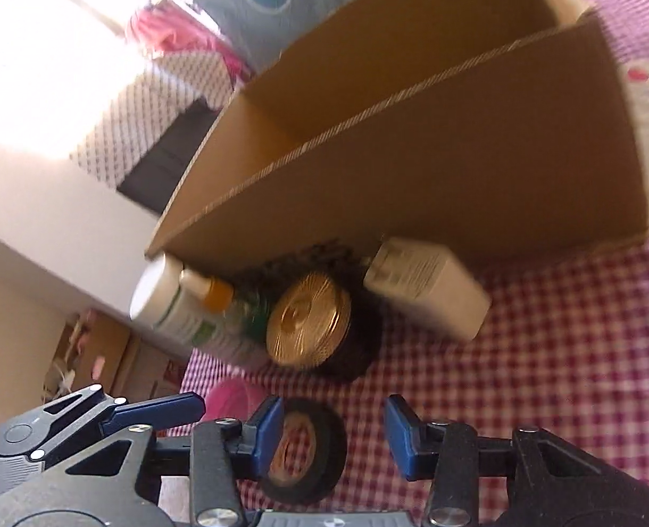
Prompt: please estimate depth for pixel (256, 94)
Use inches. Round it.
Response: 15 inches

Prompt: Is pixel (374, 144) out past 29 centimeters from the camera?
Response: no

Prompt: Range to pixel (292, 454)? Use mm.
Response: 205 millimeters

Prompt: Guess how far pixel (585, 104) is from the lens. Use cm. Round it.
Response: 10 centimeters

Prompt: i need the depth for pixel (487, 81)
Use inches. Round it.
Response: 4 inches

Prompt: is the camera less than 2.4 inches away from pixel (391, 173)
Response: no

